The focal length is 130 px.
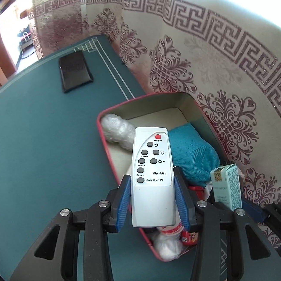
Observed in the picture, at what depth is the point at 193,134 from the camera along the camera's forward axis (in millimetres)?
215

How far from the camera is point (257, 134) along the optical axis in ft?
0.437

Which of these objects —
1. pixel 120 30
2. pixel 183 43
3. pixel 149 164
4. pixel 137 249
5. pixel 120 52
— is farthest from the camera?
pixel 120 52

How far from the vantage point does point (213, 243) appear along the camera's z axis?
0.041 m

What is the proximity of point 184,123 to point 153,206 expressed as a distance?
0.613 ft

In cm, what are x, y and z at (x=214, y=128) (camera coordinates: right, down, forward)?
(12.3, -2.0, 20.1)

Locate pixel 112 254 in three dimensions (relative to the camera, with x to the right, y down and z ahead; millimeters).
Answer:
(-52, 185, 159)

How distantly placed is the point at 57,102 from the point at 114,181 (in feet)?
0.659

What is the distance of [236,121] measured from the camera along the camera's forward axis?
160 mm

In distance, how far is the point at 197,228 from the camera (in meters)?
0.061

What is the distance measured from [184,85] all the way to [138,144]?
14.8 cm

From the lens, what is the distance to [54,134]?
0.706ft

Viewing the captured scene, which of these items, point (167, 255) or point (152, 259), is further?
point (152, 259)

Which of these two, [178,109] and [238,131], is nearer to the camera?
[238,131]

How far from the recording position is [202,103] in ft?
0.661

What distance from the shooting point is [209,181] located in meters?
0.160

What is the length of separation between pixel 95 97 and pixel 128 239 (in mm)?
265
